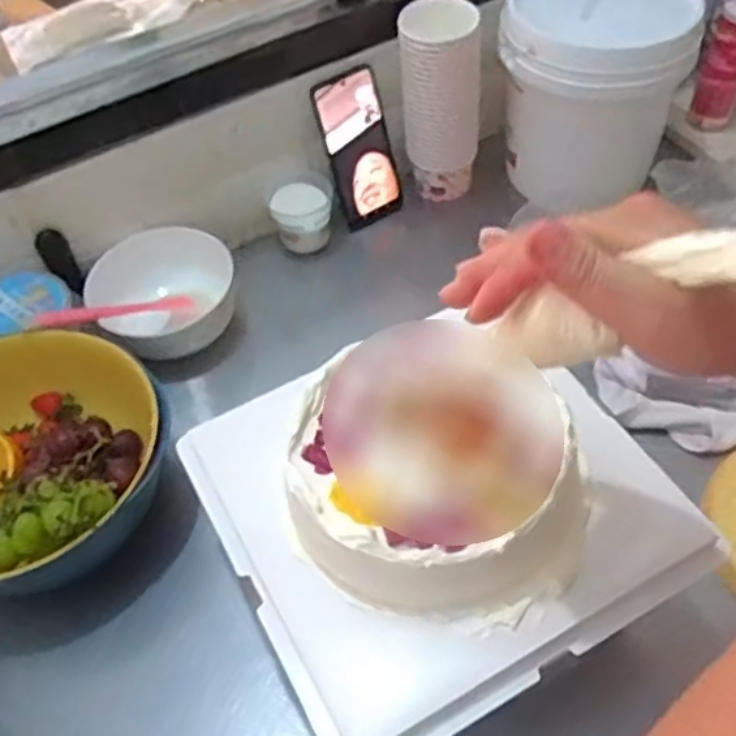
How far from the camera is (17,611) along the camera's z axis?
2.177 feet

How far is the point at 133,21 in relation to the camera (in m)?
0.905

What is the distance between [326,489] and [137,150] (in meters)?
0.493

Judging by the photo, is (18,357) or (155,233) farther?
(155,233)

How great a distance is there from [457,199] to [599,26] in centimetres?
24.2

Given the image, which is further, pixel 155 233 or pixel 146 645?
pixel 155 233

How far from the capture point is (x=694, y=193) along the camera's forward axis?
84.4cm

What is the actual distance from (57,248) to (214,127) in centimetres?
20.3

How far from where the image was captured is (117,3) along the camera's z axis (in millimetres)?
912

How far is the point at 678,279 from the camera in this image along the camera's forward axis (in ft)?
0.954

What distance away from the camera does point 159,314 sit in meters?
0.810

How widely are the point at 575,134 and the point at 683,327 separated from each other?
0.743 metres

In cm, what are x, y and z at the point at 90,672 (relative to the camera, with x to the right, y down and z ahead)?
(-23.3, 25.7, 64.3)

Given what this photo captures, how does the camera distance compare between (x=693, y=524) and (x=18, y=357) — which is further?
(x=18, y=357)

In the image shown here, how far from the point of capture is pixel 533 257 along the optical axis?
1.001 feet

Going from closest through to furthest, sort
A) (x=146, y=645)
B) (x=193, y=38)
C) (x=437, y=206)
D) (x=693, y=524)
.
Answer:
1. (x=693, y=524)
2. (x=146, y=645)
3. (x=193, y=38)
4. (x=437, y=206)

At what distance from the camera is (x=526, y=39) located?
79.9 centimetres

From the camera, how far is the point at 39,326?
2.437 feet

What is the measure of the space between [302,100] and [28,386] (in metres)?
0.406

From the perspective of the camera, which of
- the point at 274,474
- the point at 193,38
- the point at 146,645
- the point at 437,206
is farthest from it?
the point at 437,206

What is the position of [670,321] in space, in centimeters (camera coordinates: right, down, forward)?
(11.8, -1.8, 29.7)

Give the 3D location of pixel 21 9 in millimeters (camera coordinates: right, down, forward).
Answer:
(-1014, -1045, 2408)

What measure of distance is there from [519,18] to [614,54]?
111mm
